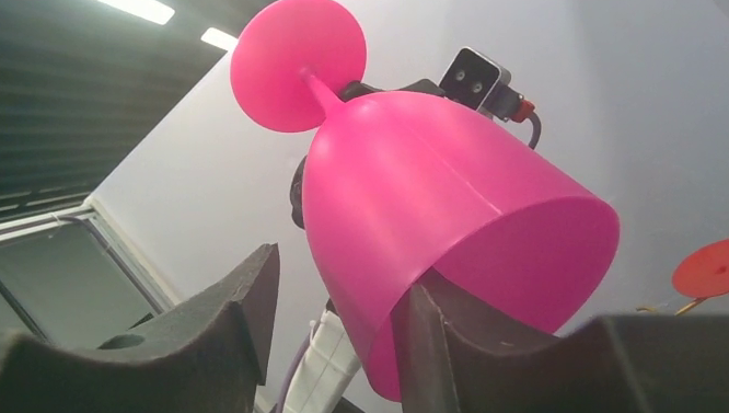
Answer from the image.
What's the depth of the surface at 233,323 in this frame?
That's 8.6 cm.
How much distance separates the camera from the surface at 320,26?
Close to 22.8 cm.
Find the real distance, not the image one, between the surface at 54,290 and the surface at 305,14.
About 380.5 cm.
